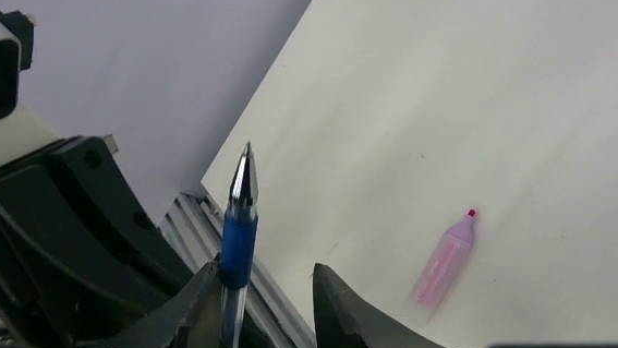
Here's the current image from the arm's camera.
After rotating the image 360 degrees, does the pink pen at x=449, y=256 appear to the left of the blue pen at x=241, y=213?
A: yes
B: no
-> B
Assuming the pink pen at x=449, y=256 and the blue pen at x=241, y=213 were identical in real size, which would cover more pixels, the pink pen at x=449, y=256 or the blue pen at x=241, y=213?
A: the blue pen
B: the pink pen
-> A
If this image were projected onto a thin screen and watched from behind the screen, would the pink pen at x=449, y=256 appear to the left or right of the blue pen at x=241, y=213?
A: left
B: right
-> A
